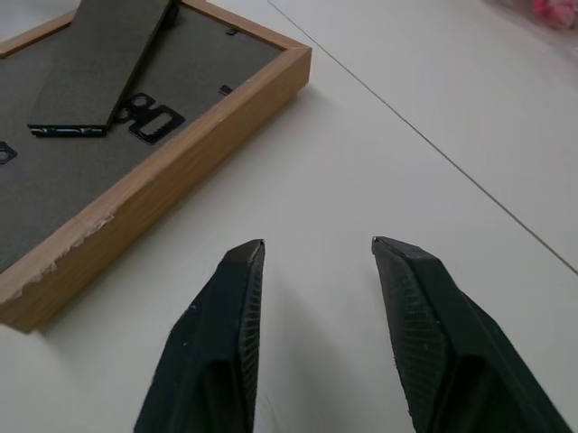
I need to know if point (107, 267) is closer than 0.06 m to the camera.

no

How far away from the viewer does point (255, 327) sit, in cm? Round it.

I'd say 8 cm.

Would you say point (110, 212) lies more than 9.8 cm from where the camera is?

yes

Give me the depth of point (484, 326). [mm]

62 mm from the camera.

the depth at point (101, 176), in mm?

Approximately 140 mm.

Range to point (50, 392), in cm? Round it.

12 cm from the camera.

